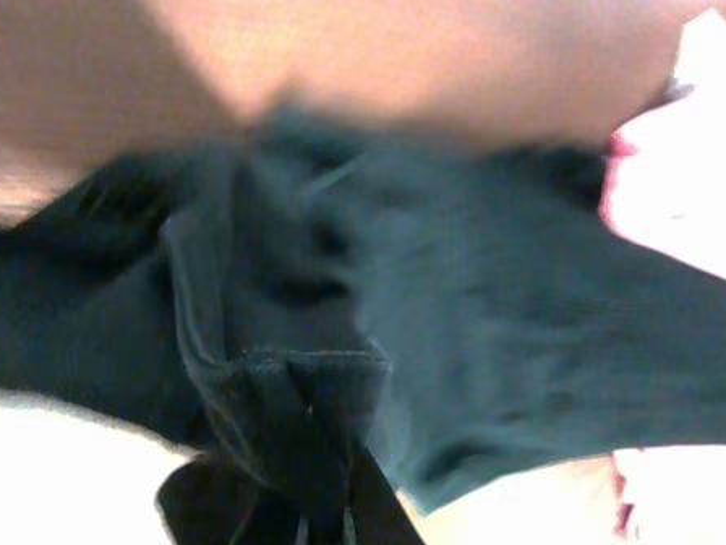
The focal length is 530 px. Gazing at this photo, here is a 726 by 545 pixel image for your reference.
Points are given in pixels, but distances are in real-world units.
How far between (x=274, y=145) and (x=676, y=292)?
0.27 meters

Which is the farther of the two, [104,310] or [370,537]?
[104,310]

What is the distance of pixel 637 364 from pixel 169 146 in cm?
30.3

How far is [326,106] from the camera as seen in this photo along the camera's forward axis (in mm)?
286

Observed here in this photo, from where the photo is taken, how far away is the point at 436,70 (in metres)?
0.34

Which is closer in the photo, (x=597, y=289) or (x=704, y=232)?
(x=597, y=289)

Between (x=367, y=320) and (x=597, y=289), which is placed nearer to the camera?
(x=367, y=320)

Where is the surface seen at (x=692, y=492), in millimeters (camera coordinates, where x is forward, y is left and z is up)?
(594, -355, -238)

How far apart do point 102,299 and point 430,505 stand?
23.6 centimetres

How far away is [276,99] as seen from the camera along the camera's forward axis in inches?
10.51

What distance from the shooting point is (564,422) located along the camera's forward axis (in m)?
0.34

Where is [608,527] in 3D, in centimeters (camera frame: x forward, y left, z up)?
(51.9, -23.4, -24.5)

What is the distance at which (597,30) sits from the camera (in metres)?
0.45

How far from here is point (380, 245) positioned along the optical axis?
11.69 inches

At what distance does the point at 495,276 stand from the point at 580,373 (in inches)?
3.20

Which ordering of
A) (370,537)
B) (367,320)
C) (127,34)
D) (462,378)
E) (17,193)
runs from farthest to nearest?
(462,378)
(367,320)
(127,34)
(17,193)
(370,537)

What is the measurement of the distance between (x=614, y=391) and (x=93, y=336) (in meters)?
0.30

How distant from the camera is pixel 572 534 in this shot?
0.48 m

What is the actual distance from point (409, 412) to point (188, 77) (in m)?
0.22

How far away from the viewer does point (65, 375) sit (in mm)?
193

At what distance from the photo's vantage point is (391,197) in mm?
303

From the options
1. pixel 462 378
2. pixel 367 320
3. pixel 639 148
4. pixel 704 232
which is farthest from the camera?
pixel 704 232

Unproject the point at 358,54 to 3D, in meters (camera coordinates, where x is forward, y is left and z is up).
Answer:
(0.299, 0.003, 0.123)
